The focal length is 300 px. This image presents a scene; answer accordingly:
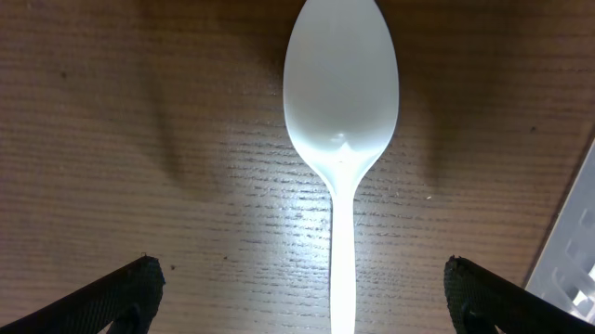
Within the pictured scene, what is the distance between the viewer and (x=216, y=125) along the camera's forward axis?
10.7 centimetres

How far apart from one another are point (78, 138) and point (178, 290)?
80 millimetres

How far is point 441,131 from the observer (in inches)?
4.17

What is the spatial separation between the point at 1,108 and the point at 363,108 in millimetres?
126

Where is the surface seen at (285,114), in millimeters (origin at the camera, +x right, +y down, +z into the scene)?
(-4, -17, 98)

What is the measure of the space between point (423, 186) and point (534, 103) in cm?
4.5

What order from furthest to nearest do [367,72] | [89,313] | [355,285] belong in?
[355,285], [367,72], [89,313]

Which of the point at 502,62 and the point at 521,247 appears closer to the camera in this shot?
the point at 502,62

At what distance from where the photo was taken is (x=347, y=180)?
0.108 meters

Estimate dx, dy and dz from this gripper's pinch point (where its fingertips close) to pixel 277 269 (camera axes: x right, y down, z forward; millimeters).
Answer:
(-9, 12, 39)

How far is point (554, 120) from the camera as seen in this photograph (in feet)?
0.338

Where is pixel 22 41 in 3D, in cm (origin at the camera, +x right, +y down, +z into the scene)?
(-8.9, -4.1, 9.6)

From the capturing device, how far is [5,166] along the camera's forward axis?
11.6cm

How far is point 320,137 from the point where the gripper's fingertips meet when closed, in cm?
4.4

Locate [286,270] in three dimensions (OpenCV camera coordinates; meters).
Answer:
(-0.006, 0.046, 0.135)

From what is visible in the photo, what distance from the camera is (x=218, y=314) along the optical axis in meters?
0.148

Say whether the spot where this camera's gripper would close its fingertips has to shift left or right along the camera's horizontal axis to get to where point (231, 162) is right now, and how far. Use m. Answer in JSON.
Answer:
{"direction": "left", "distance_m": 0.024}

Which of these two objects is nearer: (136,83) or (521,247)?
(136,83)

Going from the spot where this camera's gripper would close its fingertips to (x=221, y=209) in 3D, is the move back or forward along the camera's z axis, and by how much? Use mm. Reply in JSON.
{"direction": "forward", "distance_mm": 26}

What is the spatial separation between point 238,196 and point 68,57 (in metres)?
0.073

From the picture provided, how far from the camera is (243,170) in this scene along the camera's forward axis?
114 millimetres

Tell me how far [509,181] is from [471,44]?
54 mm

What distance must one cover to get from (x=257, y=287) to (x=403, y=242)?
0.225 ft

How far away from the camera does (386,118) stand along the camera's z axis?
97 mm

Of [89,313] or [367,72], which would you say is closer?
[89,313]

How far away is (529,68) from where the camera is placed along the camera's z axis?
9.6cm

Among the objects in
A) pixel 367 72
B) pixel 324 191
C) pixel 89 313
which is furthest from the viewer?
pixel 324 191
